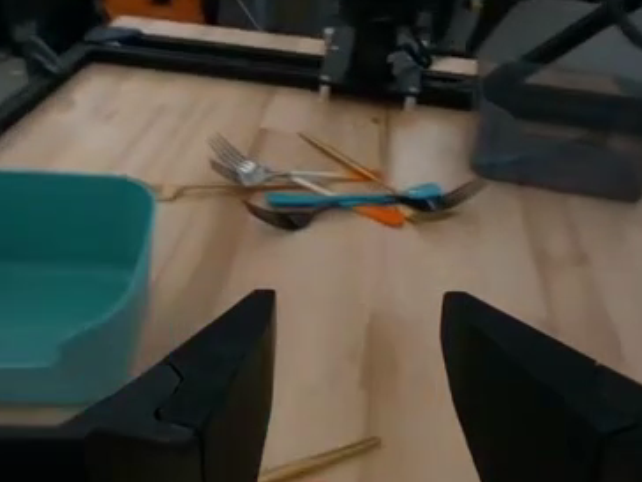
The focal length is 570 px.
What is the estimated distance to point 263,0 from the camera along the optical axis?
301.3 centimetres

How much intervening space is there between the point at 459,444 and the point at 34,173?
326mm

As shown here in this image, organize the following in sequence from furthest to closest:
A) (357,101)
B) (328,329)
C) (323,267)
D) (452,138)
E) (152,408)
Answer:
(357,101)
(452,138)
(323,267)
(328,329)
(152,408)

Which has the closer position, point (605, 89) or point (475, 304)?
point (475, 304)

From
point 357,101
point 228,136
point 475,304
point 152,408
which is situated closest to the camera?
point 152,408

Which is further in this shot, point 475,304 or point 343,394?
point 343,394

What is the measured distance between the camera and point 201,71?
0.729m

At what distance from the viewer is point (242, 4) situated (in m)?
3.128

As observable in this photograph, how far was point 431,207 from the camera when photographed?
0.532m

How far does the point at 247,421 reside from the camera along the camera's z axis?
3.23 inches

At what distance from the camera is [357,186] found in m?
0.555

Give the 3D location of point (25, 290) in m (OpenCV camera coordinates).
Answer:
(-0.211, 0.035, 0.405)

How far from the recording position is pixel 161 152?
0.575 m

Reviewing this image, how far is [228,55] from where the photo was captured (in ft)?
2.502

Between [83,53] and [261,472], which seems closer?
[261,472]

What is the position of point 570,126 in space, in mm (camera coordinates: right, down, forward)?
(300, -138, 685)

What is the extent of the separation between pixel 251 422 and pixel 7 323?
358 millimetres

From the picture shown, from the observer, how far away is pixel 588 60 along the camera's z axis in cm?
67.1

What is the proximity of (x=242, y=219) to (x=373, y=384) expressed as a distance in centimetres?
19.6

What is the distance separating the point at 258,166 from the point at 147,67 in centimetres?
28.2

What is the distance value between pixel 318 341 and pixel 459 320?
0.310 m

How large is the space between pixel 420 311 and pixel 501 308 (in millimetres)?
66

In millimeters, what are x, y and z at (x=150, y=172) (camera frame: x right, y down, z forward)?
(-163, -66, 544)
